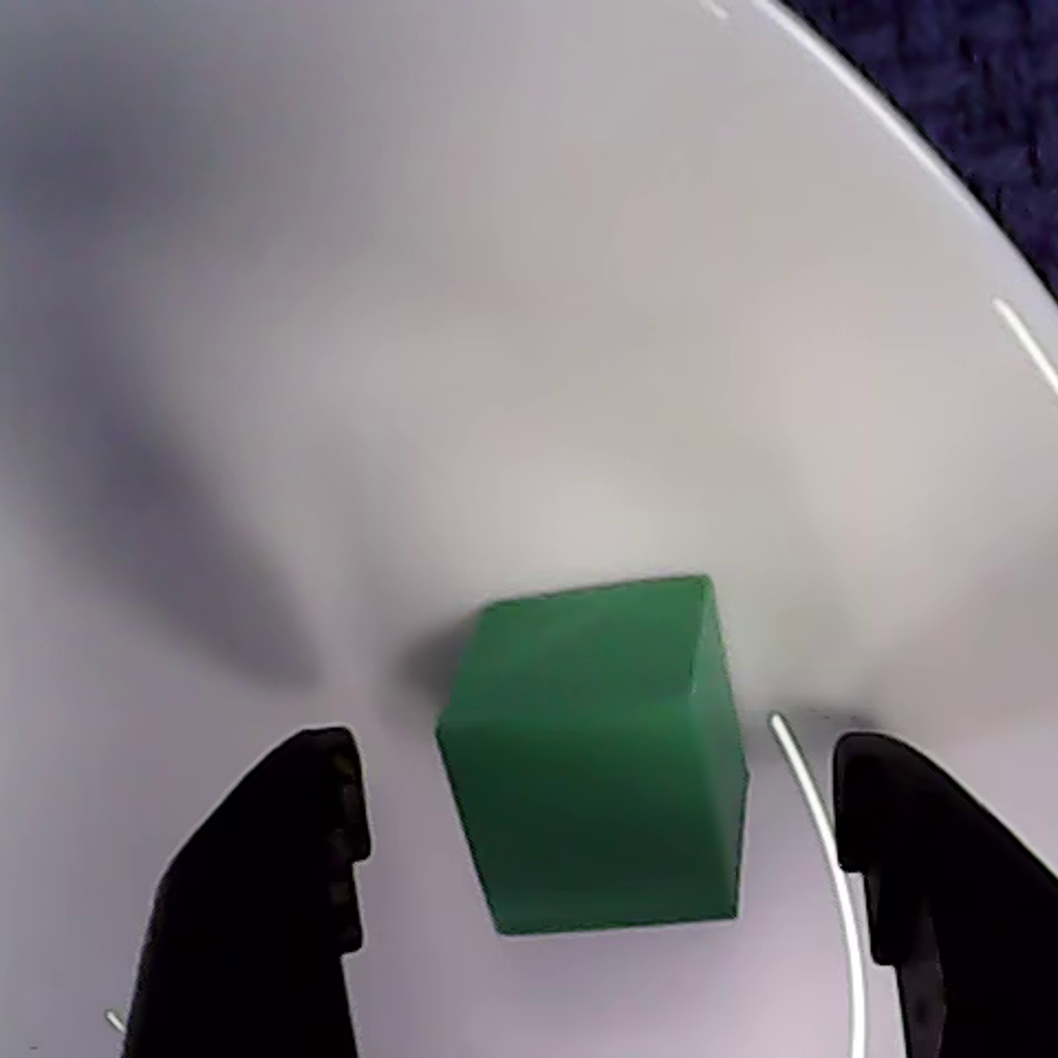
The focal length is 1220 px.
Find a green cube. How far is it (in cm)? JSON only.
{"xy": [587, 726], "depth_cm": 8.4}
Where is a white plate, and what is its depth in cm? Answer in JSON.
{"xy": [322, 329], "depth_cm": 8.9}
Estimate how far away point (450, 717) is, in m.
0.086
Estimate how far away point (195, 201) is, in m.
0.086
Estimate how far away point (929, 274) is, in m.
0.087
